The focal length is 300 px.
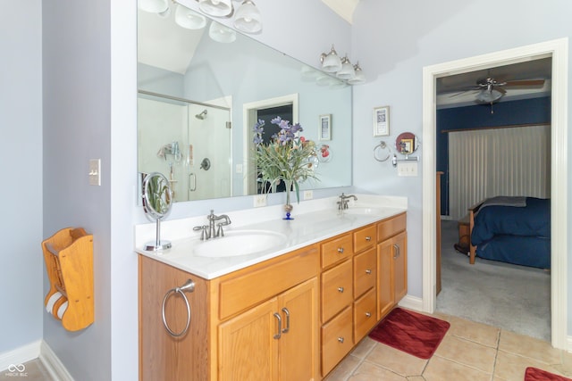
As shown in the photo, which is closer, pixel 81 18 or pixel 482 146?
pixel 81 18

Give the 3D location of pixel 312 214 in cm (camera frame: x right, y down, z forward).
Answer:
(20, 18, 229)

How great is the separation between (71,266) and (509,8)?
123 inches

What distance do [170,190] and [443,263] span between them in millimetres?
3639

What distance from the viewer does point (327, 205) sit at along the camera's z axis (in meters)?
2.56

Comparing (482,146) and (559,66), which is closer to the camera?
(559,66)

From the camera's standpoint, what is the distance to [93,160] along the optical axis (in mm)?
1396

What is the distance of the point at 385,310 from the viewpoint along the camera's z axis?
7.30ft

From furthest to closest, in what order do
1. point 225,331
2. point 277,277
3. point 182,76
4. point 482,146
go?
point 482,146
point 182,76
point 277,277
point 225,331

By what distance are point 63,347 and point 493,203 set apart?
4.63 m

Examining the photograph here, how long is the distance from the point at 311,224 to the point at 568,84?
1.87 m

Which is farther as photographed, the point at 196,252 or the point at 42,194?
the point at 42,194

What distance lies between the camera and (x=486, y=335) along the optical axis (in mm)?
2176

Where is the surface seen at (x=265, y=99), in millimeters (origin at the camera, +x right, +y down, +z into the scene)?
(-143, -648, 2135)

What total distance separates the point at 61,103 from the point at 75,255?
0.91 m

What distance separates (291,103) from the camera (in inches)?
92.7

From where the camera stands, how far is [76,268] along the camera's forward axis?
1.37 metres

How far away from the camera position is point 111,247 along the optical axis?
129 centimetres

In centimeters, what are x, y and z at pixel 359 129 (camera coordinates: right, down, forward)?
(70, -58, 287)

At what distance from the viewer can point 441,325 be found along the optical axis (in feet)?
7.57

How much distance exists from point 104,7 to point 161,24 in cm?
25

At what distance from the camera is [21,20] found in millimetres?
1790

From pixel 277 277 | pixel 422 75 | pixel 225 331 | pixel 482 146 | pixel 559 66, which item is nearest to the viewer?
pixel 225 331
